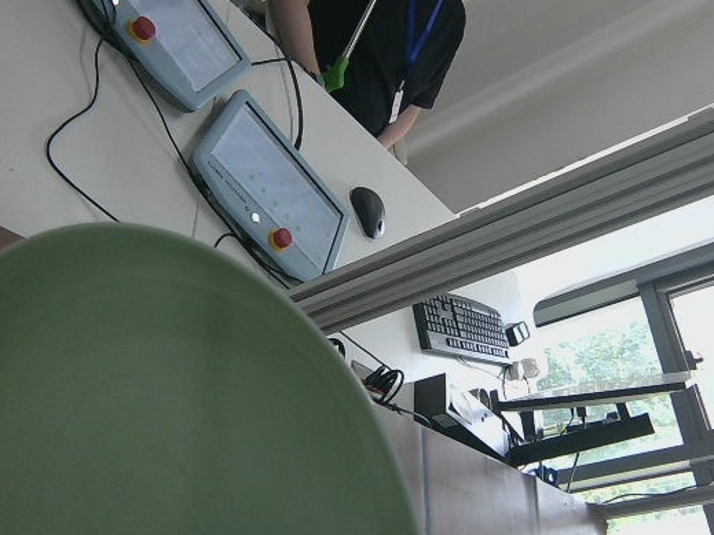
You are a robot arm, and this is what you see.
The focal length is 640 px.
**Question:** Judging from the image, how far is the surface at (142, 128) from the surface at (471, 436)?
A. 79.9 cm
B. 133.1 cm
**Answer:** A.

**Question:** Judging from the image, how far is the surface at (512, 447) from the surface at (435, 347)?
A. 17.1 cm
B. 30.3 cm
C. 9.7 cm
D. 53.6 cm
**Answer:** B.

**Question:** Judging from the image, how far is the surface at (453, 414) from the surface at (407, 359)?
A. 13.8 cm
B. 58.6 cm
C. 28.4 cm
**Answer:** A.

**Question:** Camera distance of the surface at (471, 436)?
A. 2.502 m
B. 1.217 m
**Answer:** B.

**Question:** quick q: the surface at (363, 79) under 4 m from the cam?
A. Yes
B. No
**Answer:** A.

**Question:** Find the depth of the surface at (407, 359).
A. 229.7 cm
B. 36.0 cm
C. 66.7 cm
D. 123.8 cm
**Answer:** D.

